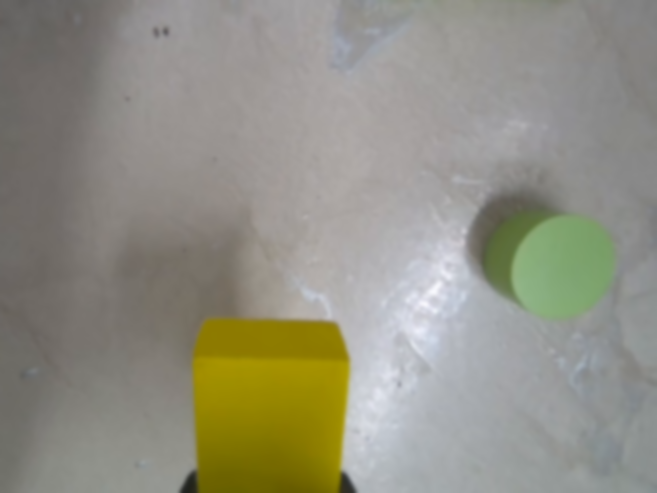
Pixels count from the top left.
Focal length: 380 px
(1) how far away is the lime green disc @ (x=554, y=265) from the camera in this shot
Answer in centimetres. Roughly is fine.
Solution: 12
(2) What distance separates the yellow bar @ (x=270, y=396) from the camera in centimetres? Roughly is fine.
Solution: 7
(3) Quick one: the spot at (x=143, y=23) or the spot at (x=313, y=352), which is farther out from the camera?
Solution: spot at (x=143, y=23)
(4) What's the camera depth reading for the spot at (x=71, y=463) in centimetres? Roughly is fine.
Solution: 13
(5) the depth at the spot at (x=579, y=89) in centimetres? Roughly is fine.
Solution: 13
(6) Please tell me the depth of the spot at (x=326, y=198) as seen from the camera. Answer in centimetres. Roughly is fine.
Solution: 13
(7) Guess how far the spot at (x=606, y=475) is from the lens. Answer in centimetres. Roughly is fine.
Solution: 16
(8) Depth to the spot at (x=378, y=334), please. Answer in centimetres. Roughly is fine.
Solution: 14
